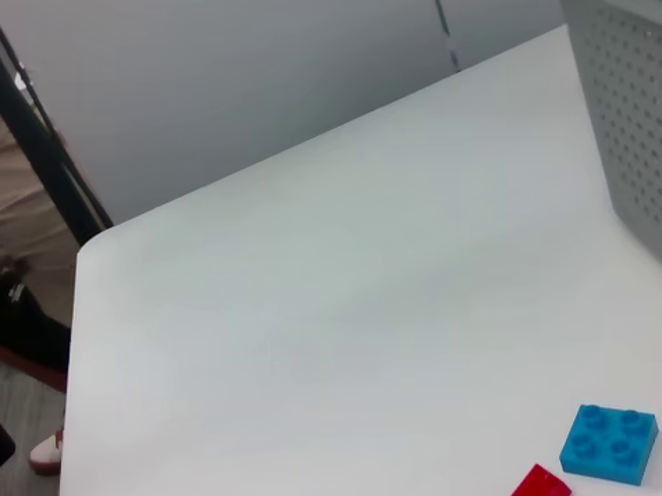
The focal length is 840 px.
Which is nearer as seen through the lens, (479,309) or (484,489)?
(484,489)

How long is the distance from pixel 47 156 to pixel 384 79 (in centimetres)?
46.3

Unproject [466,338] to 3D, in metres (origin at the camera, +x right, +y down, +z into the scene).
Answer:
(0.072, 0.048, 0.453)

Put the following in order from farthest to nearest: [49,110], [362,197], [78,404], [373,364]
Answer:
[49,110], [362,197], [78,404], [373,364]

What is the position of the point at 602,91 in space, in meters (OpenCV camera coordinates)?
(0.131, -0.076, 0.414)

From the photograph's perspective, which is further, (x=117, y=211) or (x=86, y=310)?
(x=117, y=211)

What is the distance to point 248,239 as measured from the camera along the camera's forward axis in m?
0.63

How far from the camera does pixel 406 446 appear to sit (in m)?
0.41

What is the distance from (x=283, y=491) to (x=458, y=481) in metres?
0.09

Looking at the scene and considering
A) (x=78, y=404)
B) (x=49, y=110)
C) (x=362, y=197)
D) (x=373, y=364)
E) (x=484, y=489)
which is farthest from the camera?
(x=49, y=110)

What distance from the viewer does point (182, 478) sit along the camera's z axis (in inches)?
17.38

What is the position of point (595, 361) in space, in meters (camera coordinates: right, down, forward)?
(0.125, 0.054, 0.408)

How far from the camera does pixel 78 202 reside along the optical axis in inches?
43.19

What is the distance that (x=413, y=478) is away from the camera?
0.39 m

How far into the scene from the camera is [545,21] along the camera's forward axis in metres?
0.83

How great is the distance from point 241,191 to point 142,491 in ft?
1.03

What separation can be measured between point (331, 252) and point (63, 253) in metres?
0.93

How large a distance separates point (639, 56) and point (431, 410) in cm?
18.9

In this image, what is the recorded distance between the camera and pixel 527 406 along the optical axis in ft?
1.31

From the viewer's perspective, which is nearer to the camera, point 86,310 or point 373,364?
point 373,364

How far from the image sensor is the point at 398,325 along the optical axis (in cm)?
48.2

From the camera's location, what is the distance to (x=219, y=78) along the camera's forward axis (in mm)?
824

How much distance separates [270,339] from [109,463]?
11.6 centimetres
